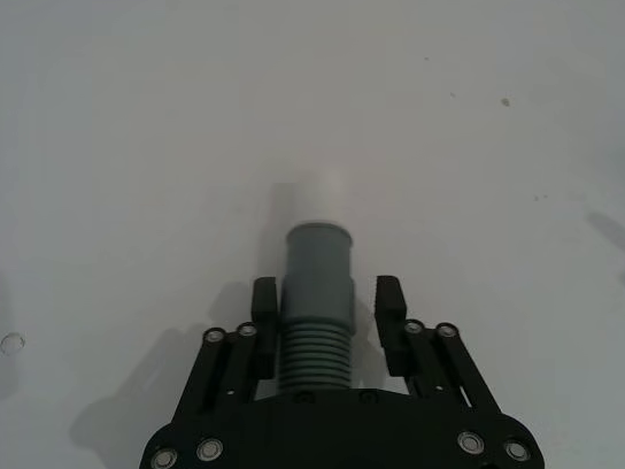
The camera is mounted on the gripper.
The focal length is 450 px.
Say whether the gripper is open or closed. The gripper is open.
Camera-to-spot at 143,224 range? Judging by eye, the spot at 143,224 is 17.9 centimetres from the camera.
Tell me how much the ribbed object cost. Can't tell its price from a photo.
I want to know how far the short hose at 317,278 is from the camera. Judging by eye, the short hose at 317,278 is 16.6 centimetres from the camera.
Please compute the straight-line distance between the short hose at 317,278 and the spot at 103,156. distance from the short hose at 317,278 to the spot at 103,156 is roughly 10.5 centimetres
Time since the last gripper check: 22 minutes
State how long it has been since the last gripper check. It has been 22 minutes since the last gripper check.
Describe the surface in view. It is a plain, pale surface with a few small marks and specks.
